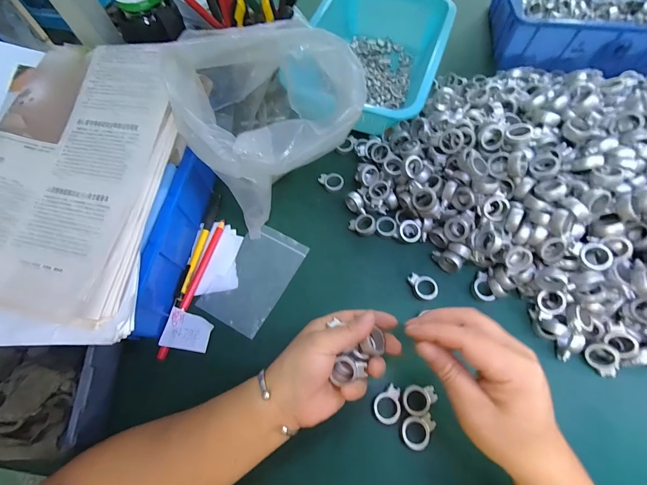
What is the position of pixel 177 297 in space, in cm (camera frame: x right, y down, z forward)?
(-16.8, 6.3, 34.2)

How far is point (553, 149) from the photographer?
318mm

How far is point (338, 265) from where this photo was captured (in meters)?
0.361

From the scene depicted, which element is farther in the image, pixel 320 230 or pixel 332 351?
pixel 320 230

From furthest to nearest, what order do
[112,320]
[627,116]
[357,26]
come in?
[357,26], [627,116], [112,320]

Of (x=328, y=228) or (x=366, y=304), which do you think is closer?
(x=366, y=304)

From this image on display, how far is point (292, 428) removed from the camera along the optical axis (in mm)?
244

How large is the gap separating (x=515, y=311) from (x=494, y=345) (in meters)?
0.163

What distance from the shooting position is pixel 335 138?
0.962ft

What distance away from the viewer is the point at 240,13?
321mm

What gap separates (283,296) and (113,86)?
0.915 ft

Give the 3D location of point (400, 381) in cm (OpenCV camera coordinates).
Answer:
(8.0, 14.5, 31.0)

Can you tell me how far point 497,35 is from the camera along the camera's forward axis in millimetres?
496

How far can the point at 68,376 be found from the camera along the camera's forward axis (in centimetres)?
26.9

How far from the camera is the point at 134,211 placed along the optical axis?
10.34 inches

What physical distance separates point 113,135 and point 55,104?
3.88 inches

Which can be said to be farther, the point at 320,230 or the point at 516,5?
the point at 516,5

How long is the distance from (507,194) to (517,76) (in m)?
0.196

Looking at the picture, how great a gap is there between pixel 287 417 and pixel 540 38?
23.08 inches

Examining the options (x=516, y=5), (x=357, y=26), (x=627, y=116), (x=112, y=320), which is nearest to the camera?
(x=112, y=320)

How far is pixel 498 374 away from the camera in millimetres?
193

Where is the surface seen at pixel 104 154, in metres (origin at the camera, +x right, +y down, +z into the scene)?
(-0.210, -0.084, 0.286)

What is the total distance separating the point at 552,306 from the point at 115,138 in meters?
0.471
